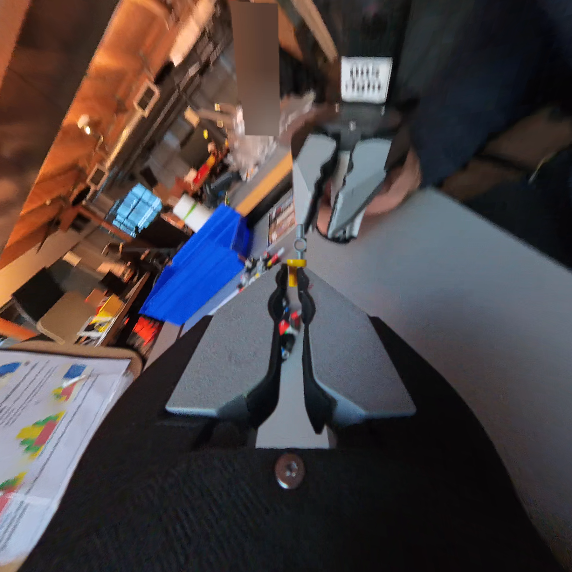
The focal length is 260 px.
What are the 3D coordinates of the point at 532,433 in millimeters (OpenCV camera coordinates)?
(122, 73, 120)

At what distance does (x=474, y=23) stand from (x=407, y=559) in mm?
387

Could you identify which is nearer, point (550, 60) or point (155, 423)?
point (155, 423)

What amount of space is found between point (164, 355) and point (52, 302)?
217.6 centimetres

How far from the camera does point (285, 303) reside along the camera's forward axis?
0.352 meters

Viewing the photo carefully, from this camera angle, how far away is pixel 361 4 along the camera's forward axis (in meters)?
0.173

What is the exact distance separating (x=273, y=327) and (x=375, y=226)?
0.273 metres

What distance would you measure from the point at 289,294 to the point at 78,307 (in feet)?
6.802

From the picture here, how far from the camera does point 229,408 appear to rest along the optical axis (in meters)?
0.065

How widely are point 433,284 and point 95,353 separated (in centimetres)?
60.4

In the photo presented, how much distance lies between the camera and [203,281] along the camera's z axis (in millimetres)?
596

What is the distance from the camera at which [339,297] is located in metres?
0.105

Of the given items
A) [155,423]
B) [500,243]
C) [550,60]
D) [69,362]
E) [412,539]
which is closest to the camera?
[412,539]

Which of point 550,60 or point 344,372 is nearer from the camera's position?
point 344,372

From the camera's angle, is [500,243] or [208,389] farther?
[500,243]

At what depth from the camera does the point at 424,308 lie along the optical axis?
0.664ft

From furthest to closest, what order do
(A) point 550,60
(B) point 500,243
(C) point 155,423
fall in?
(A) point 550,60 → (B) point 500,243 → (C) point 155,423

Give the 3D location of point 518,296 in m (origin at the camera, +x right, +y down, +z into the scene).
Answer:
(0.150, 0.007, 0.160)

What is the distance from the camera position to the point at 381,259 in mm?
274

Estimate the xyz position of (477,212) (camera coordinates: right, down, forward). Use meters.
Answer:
(0.240, -0.091, 0.315)

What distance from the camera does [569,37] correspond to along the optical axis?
0.521 feet

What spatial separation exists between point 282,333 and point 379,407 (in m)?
0.228

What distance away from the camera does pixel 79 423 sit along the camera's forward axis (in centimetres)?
40.6
